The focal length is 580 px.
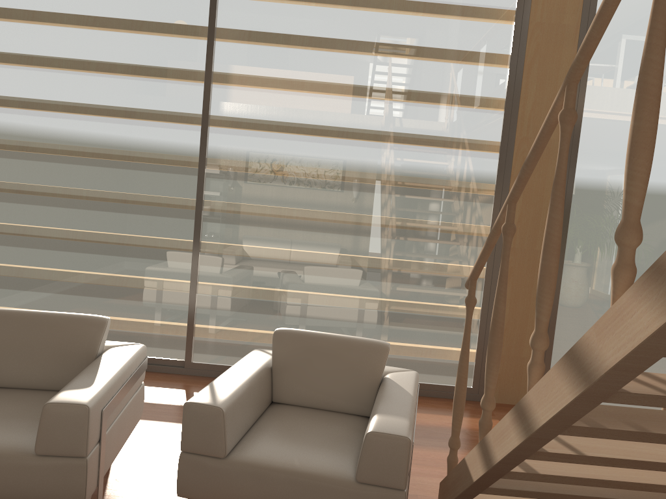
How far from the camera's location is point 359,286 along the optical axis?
423 centimetres

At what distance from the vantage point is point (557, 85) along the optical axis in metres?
4.09

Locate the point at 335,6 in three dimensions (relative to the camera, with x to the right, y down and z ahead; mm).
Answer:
(21, -1704, 4047)

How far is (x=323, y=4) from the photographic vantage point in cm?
405

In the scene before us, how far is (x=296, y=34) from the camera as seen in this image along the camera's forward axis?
407 centimetres

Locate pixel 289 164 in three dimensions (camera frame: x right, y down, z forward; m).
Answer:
(-0.32, -0.61, 4.15)

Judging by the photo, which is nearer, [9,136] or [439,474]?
[439,474]

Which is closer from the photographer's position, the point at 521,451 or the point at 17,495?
the point at 521,451

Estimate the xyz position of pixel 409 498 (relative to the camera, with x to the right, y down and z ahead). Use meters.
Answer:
(0.37, 1.20, 2.79)

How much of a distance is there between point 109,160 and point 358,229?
1871 mm

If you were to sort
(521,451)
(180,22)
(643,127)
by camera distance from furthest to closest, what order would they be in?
(180,22), (521,451), (643,127)

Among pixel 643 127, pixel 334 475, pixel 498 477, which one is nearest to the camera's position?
pixel 643 127

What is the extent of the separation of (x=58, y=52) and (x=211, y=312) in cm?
215

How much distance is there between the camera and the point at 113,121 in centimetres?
415

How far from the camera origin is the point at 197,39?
4096 mm

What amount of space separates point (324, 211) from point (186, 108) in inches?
48.7

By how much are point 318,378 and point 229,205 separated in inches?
71.8

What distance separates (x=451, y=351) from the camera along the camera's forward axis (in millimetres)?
4268

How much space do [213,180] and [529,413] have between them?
306 cm

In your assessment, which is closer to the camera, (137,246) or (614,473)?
(614,473)

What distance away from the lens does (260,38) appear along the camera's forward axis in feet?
13.3

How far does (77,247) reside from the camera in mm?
4231

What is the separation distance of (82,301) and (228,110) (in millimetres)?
1781
